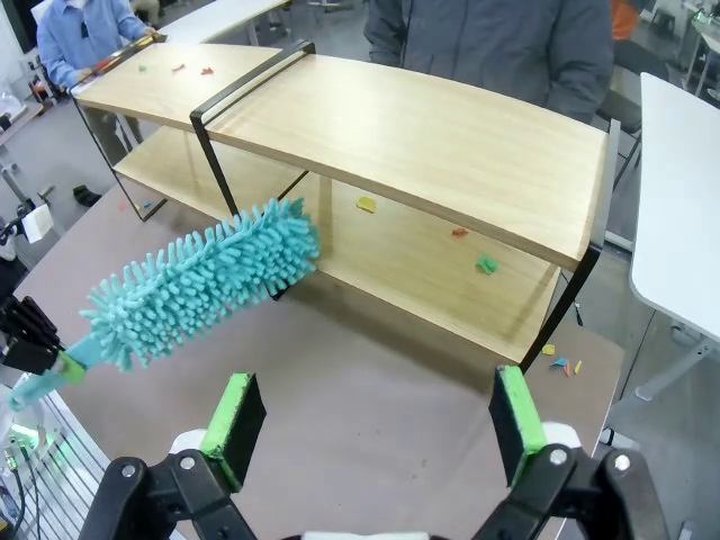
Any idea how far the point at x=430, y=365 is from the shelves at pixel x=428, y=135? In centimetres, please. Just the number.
34.9
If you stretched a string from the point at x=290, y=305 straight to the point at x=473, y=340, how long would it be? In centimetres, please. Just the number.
34.0
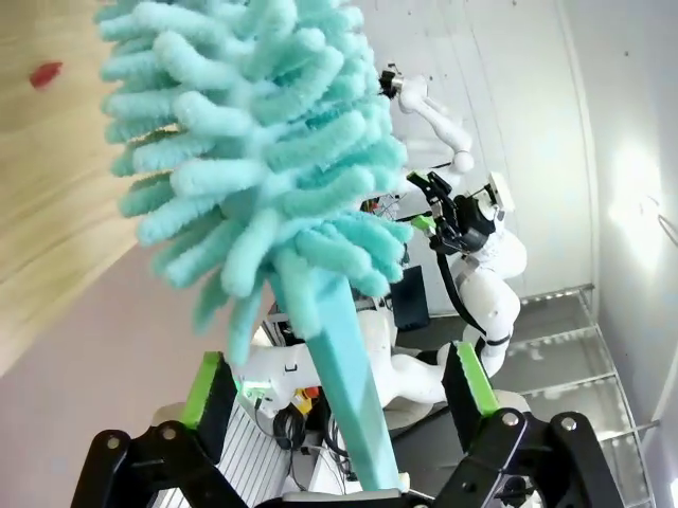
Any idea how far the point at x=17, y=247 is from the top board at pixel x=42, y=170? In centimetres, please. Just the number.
8.3
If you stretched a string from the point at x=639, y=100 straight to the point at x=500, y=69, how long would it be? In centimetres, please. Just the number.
125.7
